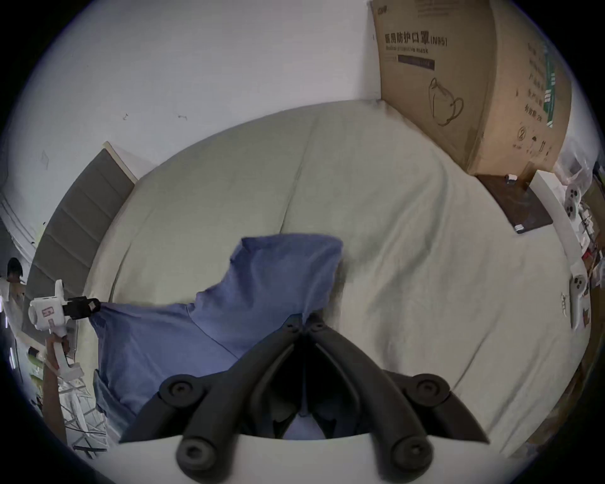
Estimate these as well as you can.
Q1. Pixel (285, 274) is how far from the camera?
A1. approx. 20.2 cm

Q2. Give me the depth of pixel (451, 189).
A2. approx. 24.8 cm

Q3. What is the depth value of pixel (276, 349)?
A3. approx. 6.9 cm

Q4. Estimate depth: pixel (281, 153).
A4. approx. 41.0 cm

